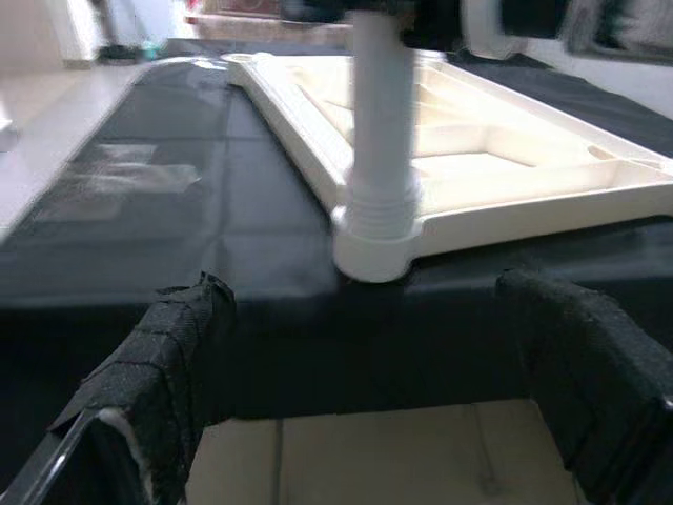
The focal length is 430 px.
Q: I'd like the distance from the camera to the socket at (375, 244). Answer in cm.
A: 25.9
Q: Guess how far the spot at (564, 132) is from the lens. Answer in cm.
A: 47.1
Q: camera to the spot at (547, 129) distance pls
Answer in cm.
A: 48.3
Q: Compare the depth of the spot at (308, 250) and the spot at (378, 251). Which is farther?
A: spot at (308, 250)
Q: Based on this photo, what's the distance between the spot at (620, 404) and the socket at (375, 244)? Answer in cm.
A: 19.8
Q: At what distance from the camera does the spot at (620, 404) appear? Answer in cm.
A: 6.4
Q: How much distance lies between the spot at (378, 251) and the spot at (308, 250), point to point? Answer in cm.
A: 6.0
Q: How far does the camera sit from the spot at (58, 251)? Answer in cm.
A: 28.1
